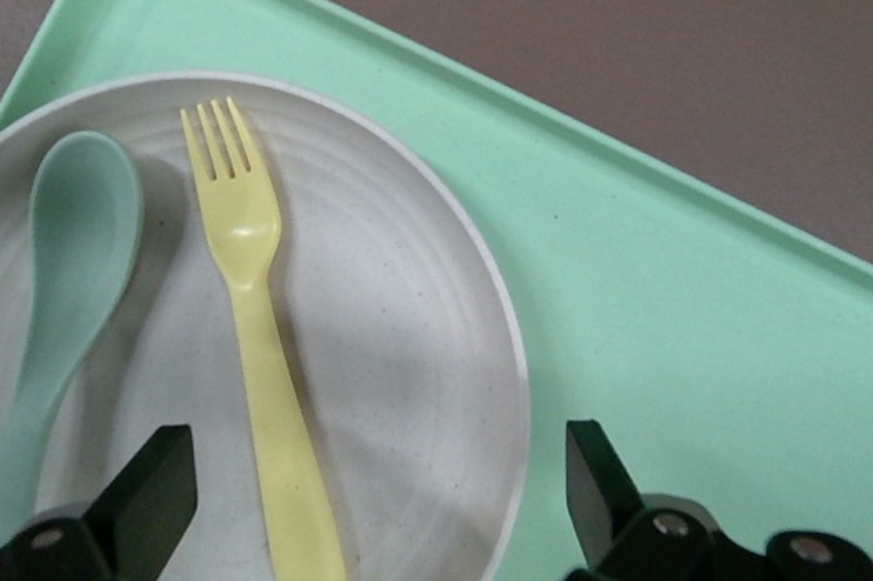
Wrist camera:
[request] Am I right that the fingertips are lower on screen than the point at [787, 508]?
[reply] no
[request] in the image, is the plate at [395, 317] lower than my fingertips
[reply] no
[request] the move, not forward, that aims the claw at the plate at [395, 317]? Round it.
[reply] 0.00 metres to the right, 0.02 metres up
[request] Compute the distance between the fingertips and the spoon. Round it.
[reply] 0.11 metres
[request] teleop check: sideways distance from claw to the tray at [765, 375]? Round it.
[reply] 0.12 metres to the right
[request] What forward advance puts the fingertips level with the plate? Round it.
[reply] 0.04 metres
